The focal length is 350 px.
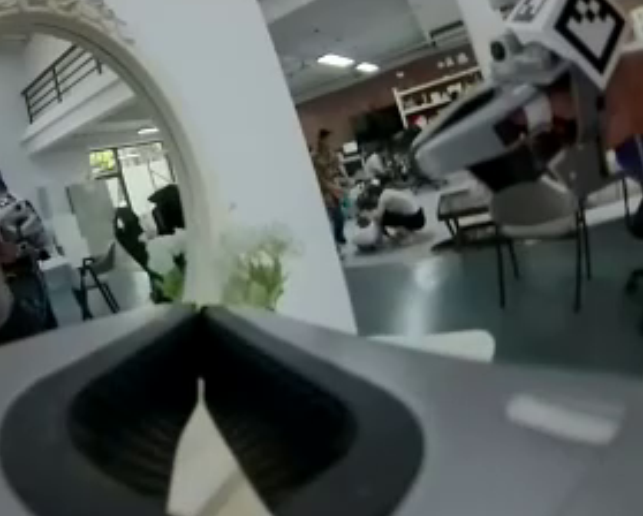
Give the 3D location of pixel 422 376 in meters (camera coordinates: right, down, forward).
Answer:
(0.025, 0.029, 0.091)

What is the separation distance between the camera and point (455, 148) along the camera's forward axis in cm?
26.4

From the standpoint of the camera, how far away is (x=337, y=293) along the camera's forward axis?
1.33m

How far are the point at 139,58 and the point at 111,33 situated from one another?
6.4cm

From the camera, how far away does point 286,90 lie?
114.9cm

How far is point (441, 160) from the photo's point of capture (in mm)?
268

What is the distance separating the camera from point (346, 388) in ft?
0.29

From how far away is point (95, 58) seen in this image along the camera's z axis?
15.36 inches

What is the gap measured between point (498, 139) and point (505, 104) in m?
0.03

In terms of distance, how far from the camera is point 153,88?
1.580 feet

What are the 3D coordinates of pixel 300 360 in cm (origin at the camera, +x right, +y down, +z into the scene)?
(-0.5, 2.7, 9.7)

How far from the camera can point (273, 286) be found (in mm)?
661

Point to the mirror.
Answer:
(21, 190)

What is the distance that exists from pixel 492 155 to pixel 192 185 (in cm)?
49.3
